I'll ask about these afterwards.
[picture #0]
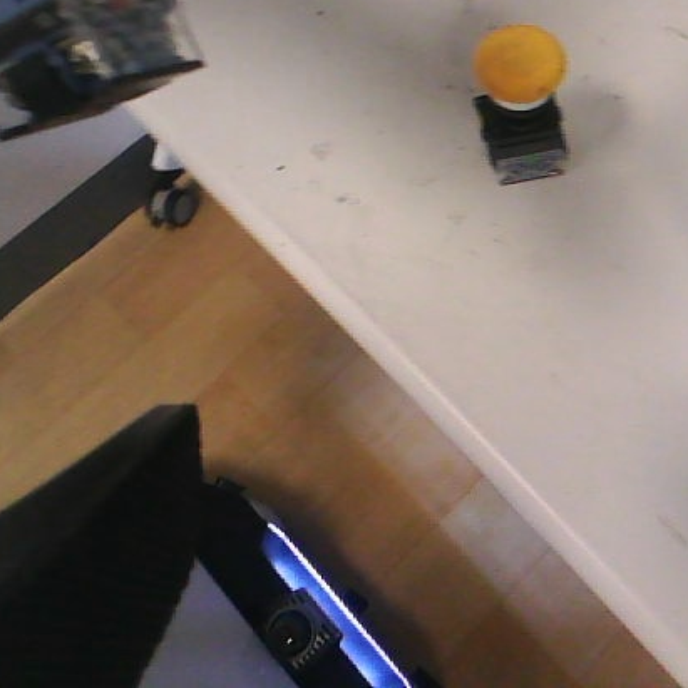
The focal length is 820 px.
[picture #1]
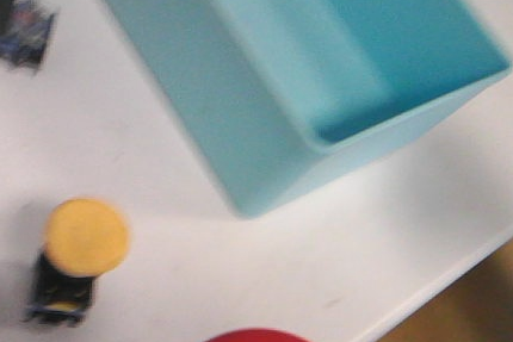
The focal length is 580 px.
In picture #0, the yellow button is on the right.
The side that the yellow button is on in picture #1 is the left.
